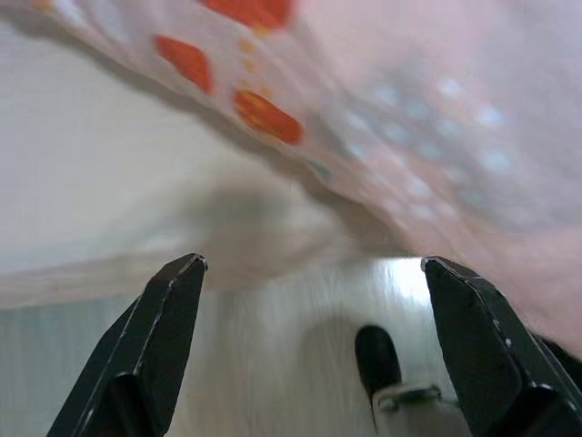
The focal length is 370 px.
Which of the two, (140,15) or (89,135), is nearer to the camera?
(140,15)

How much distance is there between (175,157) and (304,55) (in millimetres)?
146

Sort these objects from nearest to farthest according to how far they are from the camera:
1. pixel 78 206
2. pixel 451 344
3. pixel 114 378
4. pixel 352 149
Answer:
pixel 114 378, pixel 451 344, pixel 352 149, pixel 78 206

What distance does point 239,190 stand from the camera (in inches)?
9.52

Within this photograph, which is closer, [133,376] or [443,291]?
[133,376]

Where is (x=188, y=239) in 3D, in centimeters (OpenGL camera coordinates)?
(-6.9, -1.5, -24.7)

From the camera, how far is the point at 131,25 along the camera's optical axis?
6.97 inches

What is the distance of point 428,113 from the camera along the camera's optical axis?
0.129 metres

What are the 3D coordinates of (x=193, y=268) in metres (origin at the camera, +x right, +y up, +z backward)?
(-0.027, -0.014, -0.101)

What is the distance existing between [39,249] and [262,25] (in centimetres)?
24.1

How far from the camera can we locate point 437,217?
14.5 cm

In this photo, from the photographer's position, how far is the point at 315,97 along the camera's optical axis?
0.451ft

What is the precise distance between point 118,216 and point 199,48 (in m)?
0.144

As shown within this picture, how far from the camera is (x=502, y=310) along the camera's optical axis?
3.08 inches

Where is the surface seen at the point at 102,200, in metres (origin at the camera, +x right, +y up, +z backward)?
(-0.134, 0.012, -0.260)

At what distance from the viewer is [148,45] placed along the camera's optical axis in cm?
17.3

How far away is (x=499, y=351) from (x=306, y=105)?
0.107 meters

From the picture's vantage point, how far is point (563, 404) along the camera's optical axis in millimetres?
64

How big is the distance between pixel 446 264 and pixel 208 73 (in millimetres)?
135

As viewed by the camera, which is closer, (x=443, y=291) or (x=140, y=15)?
(x=443, y=291)

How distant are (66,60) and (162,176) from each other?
123mm

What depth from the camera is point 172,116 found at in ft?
0.830

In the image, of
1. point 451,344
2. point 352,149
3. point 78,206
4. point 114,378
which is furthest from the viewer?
point 78,206
